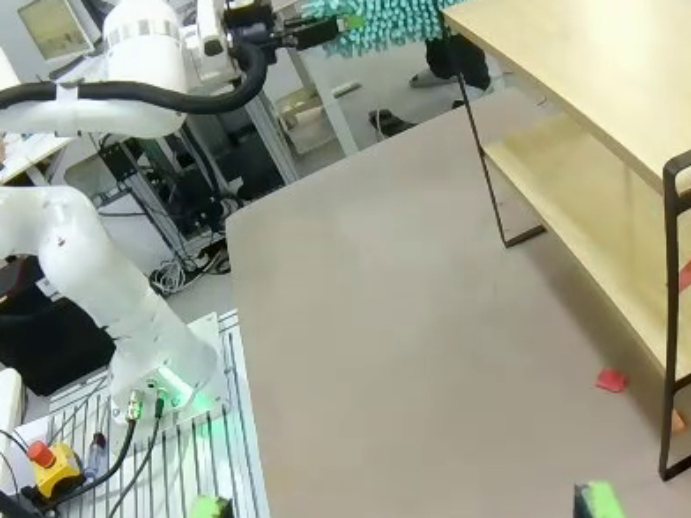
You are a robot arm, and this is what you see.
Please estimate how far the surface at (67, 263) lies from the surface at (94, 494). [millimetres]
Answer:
~437 millimetres
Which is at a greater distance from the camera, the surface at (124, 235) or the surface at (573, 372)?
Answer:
the surface at (124, 235)
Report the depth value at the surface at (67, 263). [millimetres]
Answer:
~811 millimetres
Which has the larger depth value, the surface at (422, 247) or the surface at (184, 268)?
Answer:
the surface at (184, 268)
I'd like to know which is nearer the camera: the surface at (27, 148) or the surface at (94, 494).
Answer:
the surface at (94, 494)
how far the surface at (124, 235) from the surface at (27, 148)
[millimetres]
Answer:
~566 millimetres
